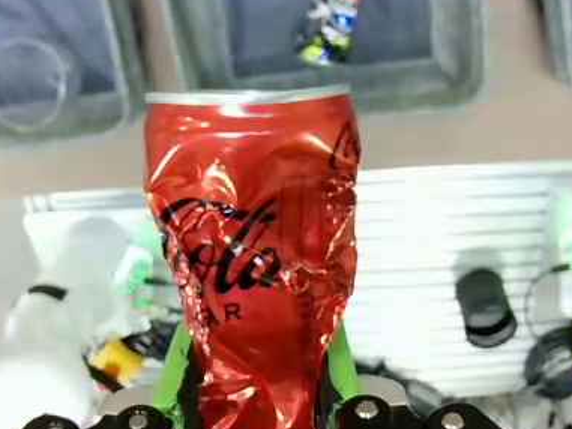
In this image, the depth of the spot at pixel column 532, row 323 is roughly 33.8 inches.
Of the pair the spot at pixel column 246, row 414 and the spot at pixel column 126, row 204, the one farther out is the spot at pixel column 126, row 204.
The camera is separated from the spot at pixel column 120, row 248 by 32.2 inches.
Looking through the camera, the spot at pixel column 99, row 314 is about 29.1 inches away.
In camera coordinates, the spot at pixel column 532, row 285 has a depth of 32.2 inches.
distance from the spot at pixel column 246, row 414 to the spot at pixel column 532, row 323 is roughly 33.8 inches
The distance of the spot at pixel column 419, row 338 from the spot at pixel column 126, row 204 is about 20.6 inches.
